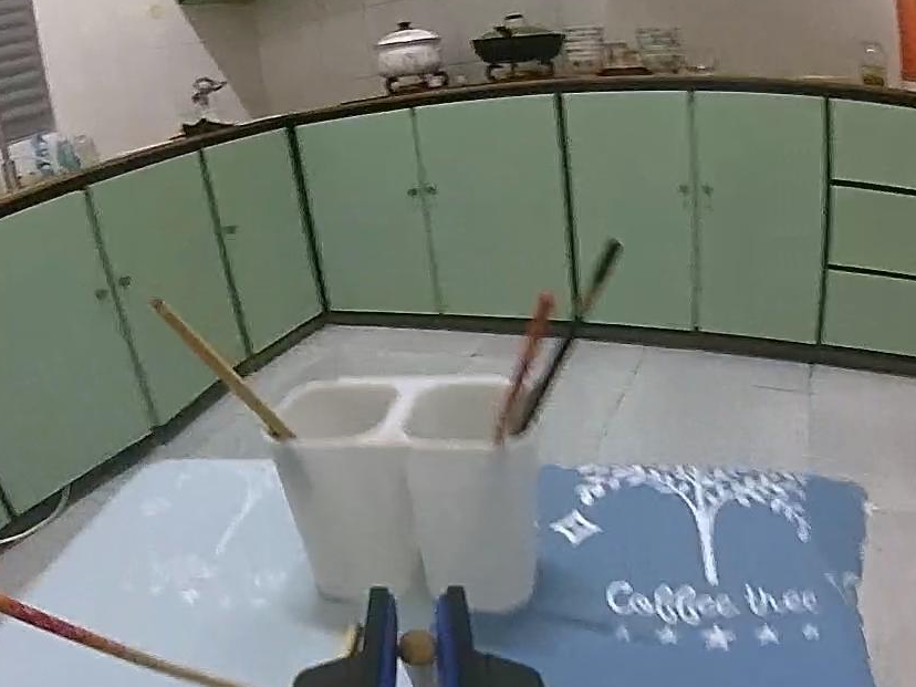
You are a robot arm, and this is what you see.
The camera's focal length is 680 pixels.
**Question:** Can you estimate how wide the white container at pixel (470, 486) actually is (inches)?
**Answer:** 2.6 in.

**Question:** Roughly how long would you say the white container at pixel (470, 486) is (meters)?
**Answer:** 0.139 m.

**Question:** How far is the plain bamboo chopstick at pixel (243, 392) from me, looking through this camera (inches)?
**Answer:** 13.9 in.

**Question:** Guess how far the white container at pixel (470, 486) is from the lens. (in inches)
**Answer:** 13.7 in.

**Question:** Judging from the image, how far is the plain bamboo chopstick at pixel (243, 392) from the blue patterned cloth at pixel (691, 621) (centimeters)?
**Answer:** 28.3 cm.

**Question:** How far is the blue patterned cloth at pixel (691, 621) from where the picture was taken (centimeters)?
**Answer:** 36.1 cm.

